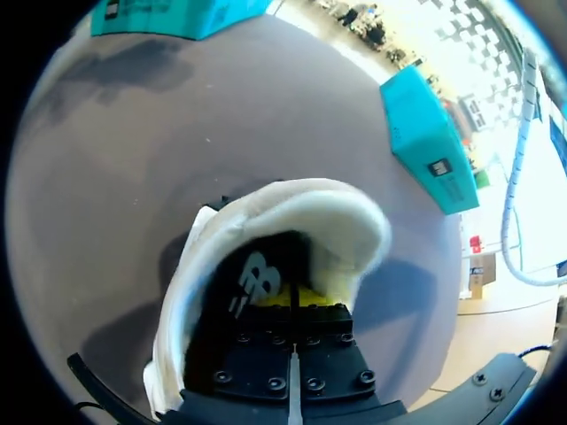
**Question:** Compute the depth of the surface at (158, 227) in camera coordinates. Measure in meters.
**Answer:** I'd estimate 0.12 m.

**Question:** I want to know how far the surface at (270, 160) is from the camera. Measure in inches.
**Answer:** Around 7 in.

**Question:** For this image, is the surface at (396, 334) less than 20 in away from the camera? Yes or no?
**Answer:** Yes

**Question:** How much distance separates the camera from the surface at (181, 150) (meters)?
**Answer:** The camera is 0.14 m from the surface at (181, 150).

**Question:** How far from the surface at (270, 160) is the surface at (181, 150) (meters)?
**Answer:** roughly 0.09 m

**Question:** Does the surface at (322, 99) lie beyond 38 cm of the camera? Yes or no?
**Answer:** No

